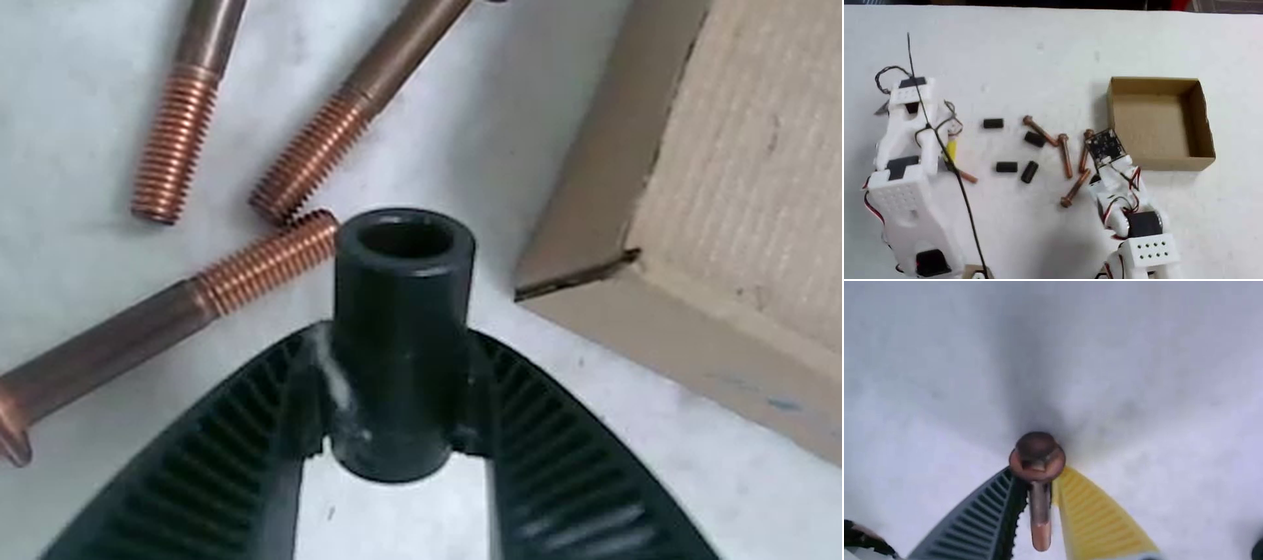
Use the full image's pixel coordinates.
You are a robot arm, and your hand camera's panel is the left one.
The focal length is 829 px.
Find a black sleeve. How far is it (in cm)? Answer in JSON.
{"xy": [400, 330], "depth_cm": 11.8}
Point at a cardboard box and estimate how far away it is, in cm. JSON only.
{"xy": [829, 118], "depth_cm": 21.5}
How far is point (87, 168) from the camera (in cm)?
17.1
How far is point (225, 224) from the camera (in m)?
0.18
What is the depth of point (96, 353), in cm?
16.1
